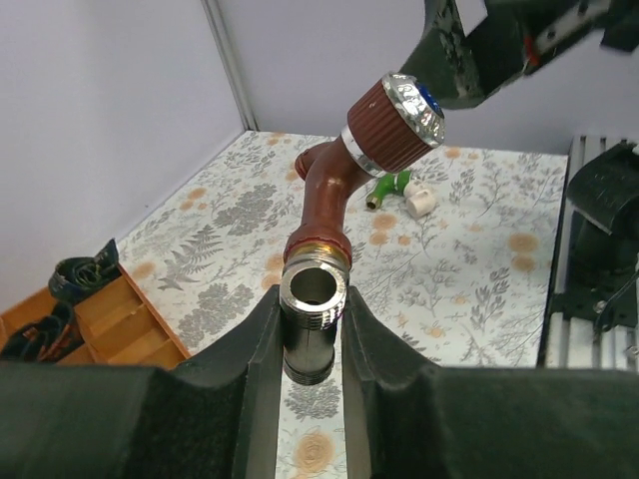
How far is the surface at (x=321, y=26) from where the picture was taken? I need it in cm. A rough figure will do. 77 centimetres.
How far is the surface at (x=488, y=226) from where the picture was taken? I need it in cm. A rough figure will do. 57 centimetres.
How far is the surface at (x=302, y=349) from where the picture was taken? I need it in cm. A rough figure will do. 13 centimetres.
